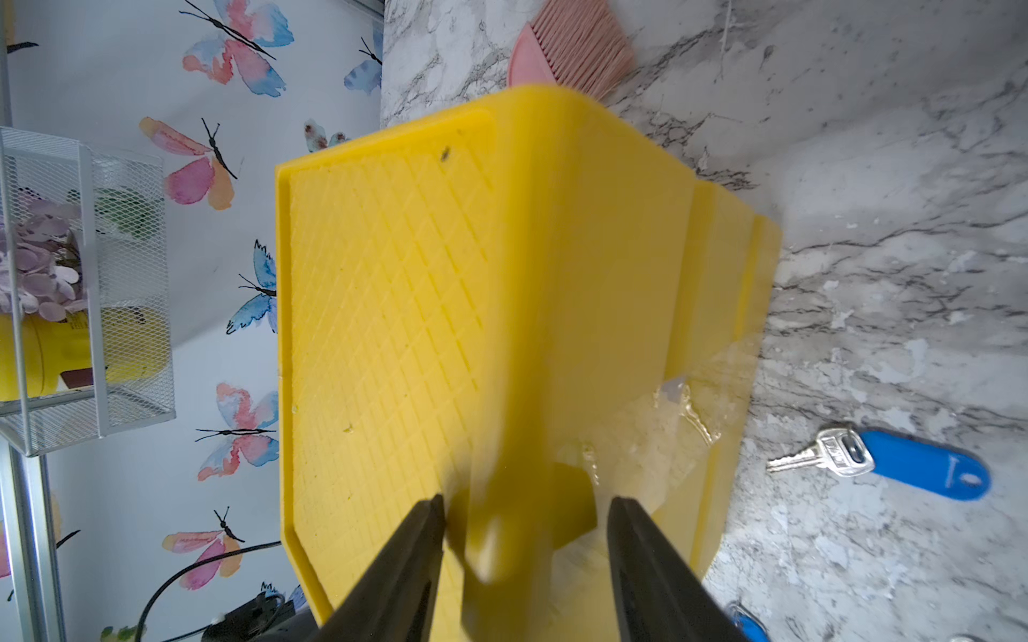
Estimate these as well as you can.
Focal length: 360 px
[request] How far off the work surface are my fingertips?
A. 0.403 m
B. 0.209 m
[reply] B.
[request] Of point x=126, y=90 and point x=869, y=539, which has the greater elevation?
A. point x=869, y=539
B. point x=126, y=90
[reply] B.
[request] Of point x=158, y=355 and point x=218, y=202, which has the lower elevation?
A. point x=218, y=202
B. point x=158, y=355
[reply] A.
